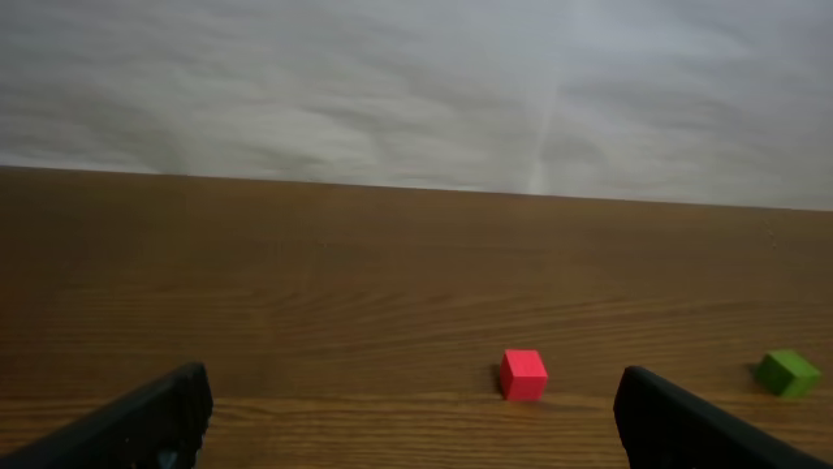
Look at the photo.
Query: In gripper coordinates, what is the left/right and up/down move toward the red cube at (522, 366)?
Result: Right: 74 millimetres / down: 151 millimetres.
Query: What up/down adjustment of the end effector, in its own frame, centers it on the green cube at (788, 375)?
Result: Down: 178 millimetres.
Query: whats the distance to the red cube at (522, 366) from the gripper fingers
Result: ~238 millimetres.
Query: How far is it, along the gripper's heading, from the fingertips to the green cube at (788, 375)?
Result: ~200 millimetres.
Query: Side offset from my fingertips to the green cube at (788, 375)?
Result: Right: 295 millimetres.
